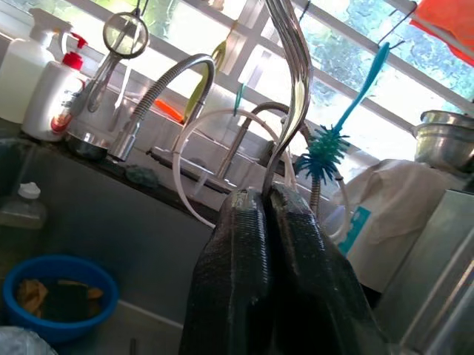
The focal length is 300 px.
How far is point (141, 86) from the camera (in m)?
0.624
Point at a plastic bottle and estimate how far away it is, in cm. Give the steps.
Pixel: (60, 85)
Edges: (39, 138), (74, 52)
Apparent size = sqrt((74 - 39)^2 + (138 - 52)^2) = 93 px
Actual size: about 16.1 cm
Depth = focal length * actual size / apparent size = 300 * 16.1 / 93 = 51.9 cm
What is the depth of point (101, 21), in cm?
55.8
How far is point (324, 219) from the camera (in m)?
0.628
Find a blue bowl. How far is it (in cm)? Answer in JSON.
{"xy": [49, 266], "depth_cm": 51.2}
